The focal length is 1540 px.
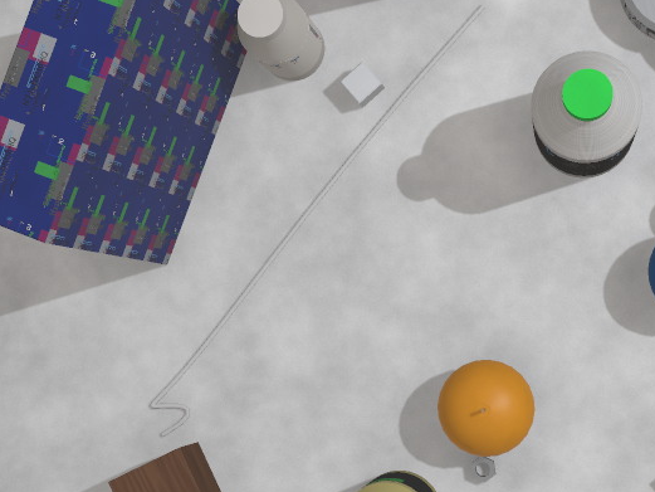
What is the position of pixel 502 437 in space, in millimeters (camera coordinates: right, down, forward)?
(116, 127, 1021)

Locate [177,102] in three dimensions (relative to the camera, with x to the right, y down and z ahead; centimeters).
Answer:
(-9.7, -9.3, 99.9)

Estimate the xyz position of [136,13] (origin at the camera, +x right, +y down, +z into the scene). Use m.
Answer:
(-0.107, -0.131, 0.862)

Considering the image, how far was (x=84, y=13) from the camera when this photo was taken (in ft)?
2.809

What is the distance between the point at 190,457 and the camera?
1067 millimetres

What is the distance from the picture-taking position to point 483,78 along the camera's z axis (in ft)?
3.579

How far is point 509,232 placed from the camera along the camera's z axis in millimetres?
1082

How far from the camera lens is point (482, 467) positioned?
1075mm

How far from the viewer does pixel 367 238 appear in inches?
43.18

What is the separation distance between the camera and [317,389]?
43.15 inches

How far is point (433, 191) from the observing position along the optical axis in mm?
1092

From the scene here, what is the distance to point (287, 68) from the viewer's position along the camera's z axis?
1061 millimetres

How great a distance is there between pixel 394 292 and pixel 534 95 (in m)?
0.195
